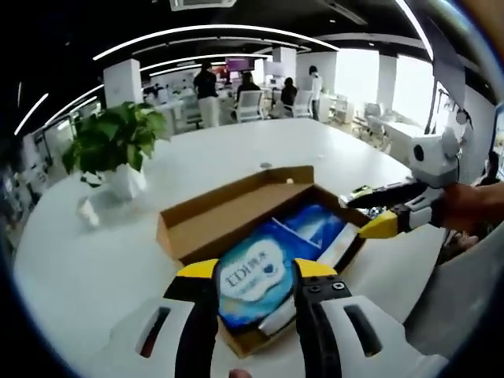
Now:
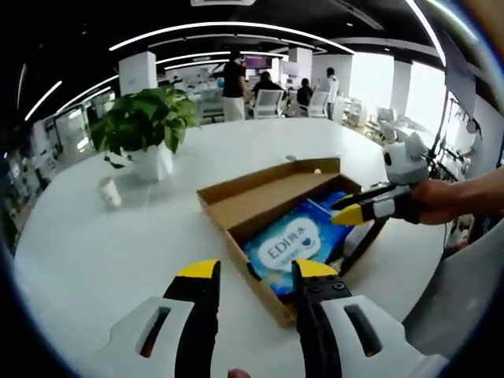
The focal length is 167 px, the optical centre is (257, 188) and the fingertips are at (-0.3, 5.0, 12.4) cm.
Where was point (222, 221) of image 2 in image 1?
[176, 249]
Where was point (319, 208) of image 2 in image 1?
[284, 228]
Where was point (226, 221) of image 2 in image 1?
[181, 248]
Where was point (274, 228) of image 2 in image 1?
[233, 253]
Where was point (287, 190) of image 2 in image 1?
[256, 206]
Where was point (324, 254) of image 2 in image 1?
[288, 283]
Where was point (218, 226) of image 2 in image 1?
[171, 255]
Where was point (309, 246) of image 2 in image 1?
[271, 274]
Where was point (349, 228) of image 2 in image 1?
[323, 249]
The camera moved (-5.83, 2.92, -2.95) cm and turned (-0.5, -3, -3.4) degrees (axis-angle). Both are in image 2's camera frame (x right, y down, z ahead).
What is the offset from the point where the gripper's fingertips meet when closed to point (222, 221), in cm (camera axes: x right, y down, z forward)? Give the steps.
Same point in image 1: (176, 249)
Lens distortion: too large to triangulate
Estimated depth ≈ 25.9 cm
Right of the camera ≈ -5.6 cm
Down from the camera ≈ 5.3 cm
Offset = (right, down, depth) - fingertips = (-5.6, 5.3, 25.9) - (-0.3, 5.0, 12.4) = (-5.3, 0.3, 13.5) cm
Between the fingers? no
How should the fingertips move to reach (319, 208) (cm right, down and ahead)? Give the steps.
Same point in image 1: (284, 228)
Lens distortion: too large to triangulate
Estimated depth ≈ 28.9 cm
Right of the camera ≈ 11.2 cm
Down from the camera ≈ 3.6 cm
Offset = (right, down, depth) - fingertips = (11.2, 3.6, 28.9) - (-0.3, 5.0, 12.4) = (11.5, -1.4, 16.5) cm
Between the fingers? no
